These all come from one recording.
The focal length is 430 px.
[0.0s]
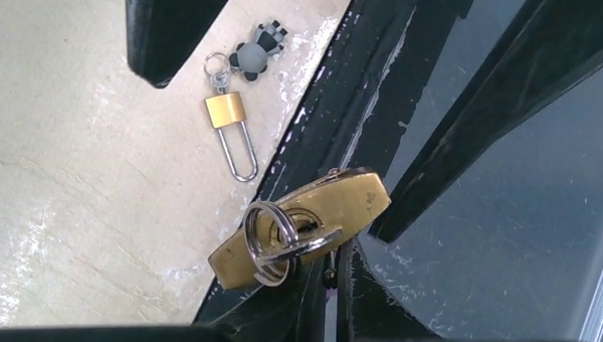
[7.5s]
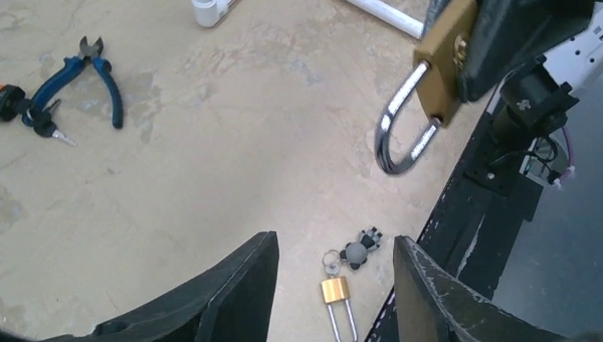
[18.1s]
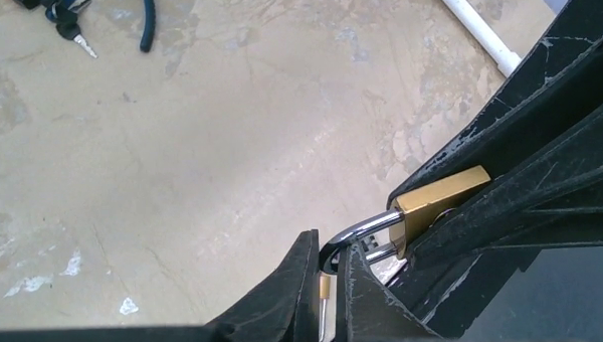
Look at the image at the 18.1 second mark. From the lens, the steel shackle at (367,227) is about 13.6cm away.
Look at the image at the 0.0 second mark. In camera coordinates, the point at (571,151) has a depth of 54.1cm.
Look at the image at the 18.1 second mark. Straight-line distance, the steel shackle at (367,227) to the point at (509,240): 5.0cm.
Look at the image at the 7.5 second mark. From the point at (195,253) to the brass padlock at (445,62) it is 44.0cm.
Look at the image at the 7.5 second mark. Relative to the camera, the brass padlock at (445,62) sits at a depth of 13.7cm.
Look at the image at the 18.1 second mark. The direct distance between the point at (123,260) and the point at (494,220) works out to 44.6cm.
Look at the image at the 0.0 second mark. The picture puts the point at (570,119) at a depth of 53.8cm.
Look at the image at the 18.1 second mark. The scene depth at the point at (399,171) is 56.7cm.
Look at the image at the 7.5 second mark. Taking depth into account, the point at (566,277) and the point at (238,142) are 46.9cm apart.
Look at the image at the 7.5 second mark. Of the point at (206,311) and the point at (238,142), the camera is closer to the point at (206,311).
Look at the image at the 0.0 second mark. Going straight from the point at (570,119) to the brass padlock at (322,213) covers 57.2cm.
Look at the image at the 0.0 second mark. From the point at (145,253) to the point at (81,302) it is 5.7cm.
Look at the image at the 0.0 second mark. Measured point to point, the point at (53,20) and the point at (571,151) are 58.9cm apart.
